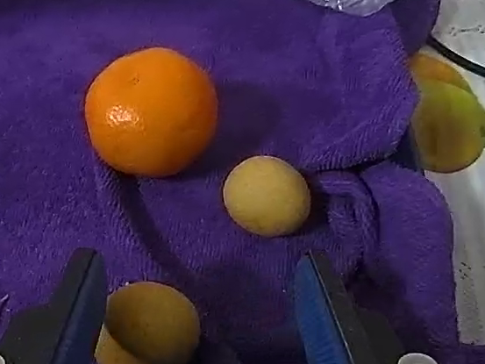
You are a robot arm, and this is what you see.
The pale round fruit located at (x=266, y=196) is roughly 1.0 in across.
The distance from the camera to the pale round fruit located at (x=266, y=196) comes out to 5.9 in.
